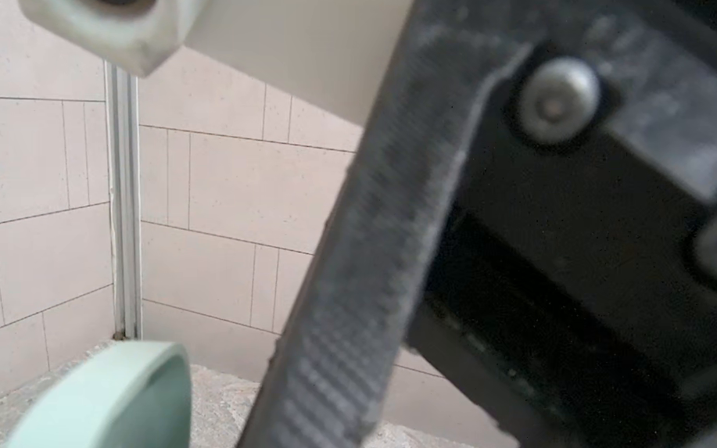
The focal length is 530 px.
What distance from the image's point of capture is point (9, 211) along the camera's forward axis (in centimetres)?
60.2

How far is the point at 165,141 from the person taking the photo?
763mm

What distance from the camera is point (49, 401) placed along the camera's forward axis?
0.174 ft

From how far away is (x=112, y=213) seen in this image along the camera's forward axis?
775 mm

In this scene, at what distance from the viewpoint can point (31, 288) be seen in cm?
64.1

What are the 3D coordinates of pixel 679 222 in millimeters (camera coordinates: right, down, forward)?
(33, 1, 60)

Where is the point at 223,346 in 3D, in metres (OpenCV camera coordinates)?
(-0.217, 0.185, 0.796)

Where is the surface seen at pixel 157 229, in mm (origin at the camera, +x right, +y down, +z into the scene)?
(-314, 11, 791)

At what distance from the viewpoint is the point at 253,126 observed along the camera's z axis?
72.7 centimetres

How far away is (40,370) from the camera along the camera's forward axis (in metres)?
0.665

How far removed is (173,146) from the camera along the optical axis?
29.95 inches

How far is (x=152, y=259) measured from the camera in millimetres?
803
